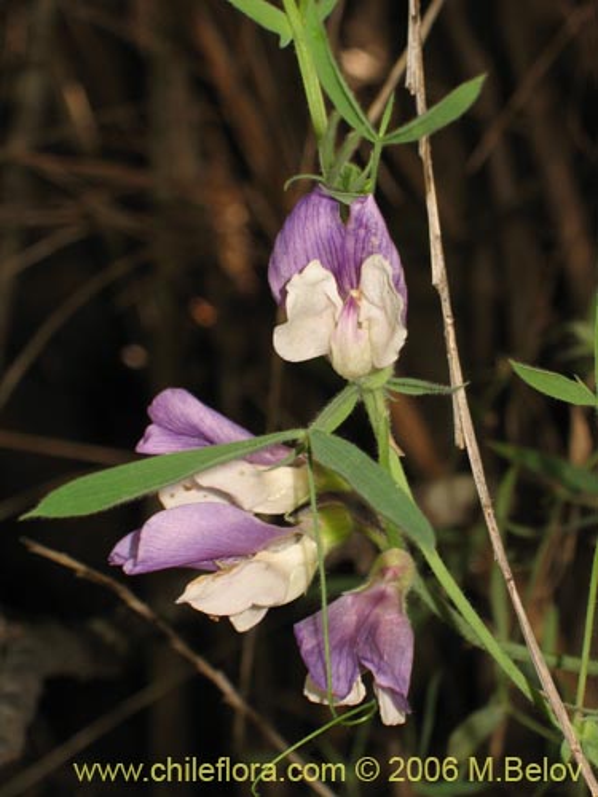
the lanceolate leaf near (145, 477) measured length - 0.037 meters
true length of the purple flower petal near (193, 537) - 0.025 meters
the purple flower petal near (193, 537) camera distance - 0.283 meters
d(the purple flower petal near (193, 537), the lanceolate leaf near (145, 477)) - 0.026 meters
